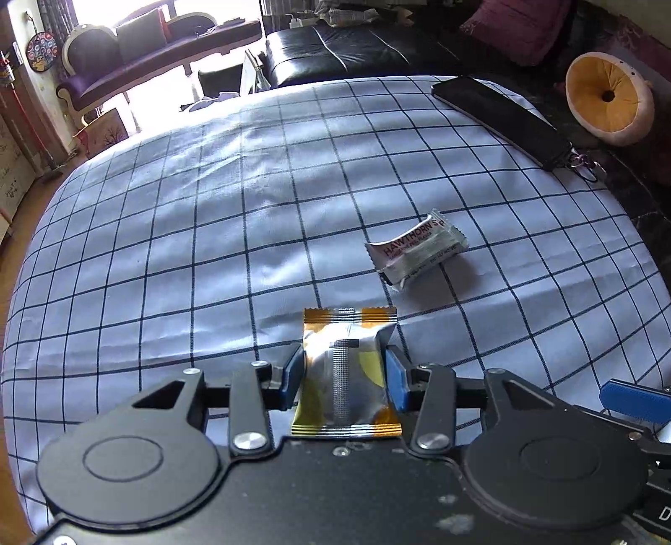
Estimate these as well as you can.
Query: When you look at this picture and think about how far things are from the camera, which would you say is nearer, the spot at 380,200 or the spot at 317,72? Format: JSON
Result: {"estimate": "spot at 380,200"}
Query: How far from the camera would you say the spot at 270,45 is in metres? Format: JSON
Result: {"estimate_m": 1.368}
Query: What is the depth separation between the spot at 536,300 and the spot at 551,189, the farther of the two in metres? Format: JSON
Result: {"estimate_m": 0.053}
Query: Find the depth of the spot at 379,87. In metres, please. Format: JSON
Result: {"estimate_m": 0.316}
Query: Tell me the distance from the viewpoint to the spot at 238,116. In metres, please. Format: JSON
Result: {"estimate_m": 0.291}
